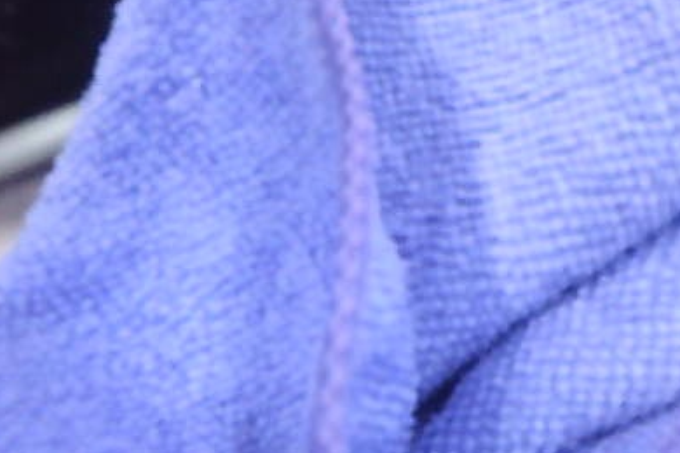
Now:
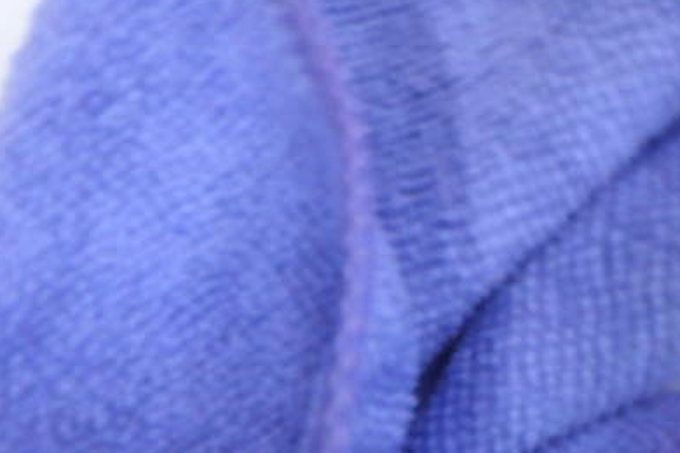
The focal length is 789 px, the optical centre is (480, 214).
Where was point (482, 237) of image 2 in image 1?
moved
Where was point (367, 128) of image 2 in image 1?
moved
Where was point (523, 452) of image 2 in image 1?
moved
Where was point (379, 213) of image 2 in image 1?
moved
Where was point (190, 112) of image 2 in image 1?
moved
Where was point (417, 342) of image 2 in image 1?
moved
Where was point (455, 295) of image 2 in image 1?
moved
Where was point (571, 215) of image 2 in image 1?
moved
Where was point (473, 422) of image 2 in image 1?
moved
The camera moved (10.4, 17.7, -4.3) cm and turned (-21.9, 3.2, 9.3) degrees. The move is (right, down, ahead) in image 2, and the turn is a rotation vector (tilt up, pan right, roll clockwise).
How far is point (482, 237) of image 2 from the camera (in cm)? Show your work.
In image 1: it moved, so can't triangulate
Estimated depth ≈ 8.8 cm
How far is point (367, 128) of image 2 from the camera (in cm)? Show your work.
In image 1: it moved, so can't triangulate
Estimated depth ≈ 9.0 cm
